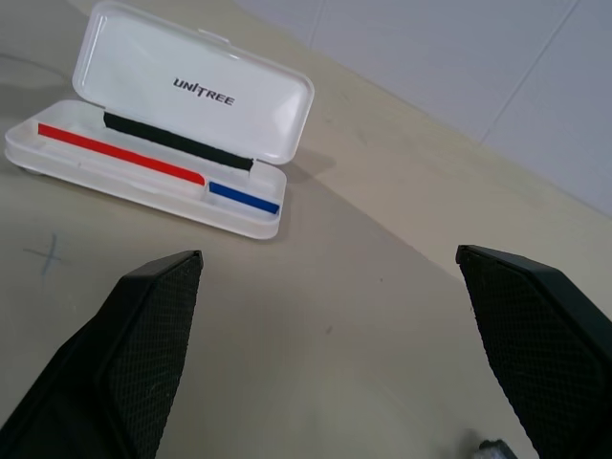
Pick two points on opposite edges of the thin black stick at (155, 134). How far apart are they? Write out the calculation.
True span ≈ 12.2 cm
Edge pixels: (103, 118), (251, 165)
Span in pixels = √((251 - 103)² + (165 - 118)²) = 155 px
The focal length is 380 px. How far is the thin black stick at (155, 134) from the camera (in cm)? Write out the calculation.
Depth = focal length × true span / span in pixels = 380 × 12.2 / 155 = 29.9 cm
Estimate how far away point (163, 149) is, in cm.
30.7
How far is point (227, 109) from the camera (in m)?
0.314
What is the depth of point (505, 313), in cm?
7.9
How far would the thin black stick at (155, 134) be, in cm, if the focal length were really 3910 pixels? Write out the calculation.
Depth = focal length × true span / span in pixels = 3910 × 12.2 / 155 = 307.8 cm
